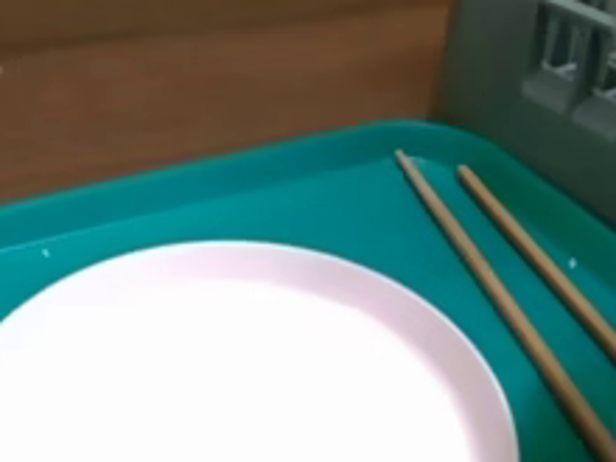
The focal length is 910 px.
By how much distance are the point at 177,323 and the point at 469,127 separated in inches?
8.34

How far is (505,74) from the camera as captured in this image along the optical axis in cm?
46.0

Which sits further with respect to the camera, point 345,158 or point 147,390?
point 345,158

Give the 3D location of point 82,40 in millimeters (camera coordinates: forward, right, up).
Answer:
(596, -153, 128)

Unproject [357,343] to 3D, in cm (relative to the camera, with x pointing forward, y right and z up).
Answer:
(35.5, 1.8, -4.2)

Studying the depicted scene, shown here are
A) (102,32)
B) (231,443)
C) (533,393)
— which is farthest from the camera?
(102,32)

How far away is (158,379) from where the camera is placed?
33.7 cm

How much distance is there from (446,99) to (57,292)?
25.3 cm

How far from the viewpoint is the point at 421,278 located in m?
0.40

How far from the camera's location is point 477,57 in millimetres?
475

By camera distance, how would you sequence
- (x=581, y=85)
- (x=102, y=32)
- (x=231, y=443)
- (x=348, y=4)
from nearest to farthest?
(x=231, y=443) < (x=581, y=85) < (x=102, y=32) < (x=348, y=4)

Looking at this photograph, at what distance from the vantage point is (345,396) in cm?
33.5

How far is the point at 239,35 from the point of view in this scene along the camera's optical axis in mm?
623

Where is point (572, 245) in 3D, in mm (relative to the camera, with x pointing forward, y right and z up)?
(423, 118, -5)

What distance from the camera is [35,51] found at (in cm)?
58.6

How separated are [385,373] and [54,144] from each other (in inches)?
9.51

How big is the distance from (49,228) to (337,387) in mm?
157

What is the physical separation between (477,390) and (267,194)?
0.16 meters

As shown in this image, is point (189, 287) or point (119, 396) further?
point (189, 287)

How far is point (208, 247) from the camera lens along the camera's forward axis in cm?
37.3

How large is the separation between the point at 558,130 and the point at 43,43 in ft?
1.11

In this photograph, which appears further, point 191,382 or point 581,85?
point 581,85

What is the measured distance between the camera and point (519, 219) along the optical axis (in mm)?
444
